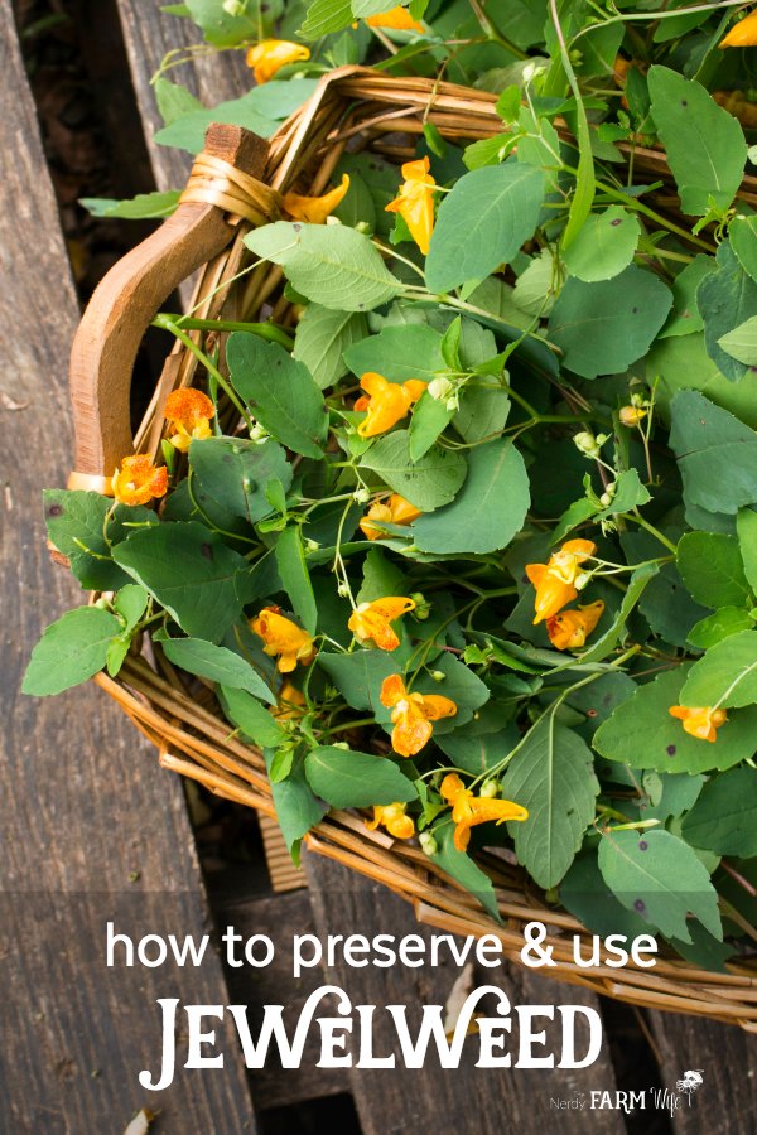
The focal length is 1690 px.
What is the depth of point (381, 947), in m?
0.619
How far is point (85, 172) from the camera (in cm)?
71.9
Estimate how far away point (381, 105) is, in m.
0.530
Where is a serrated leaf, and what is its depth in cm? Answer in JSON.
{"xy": [550, 798], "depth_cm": 51.3}
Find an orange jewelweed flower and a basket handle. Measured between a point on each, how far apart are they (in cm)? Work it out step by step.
Orange jewelweed flower: pixel (416, 202), depth ≈ 48.5 cm
Basket handle: pixel (146, 298), depth ≈ 50.7 cm
Offset across the image ≈ 8.4 cm
Depth offset = 50.7 − 48.5 = 2.2 cm
Straight-line distance = √(offset across the image² + depth offset²) = √(8.4² + 2.2²) = 8.7 cm
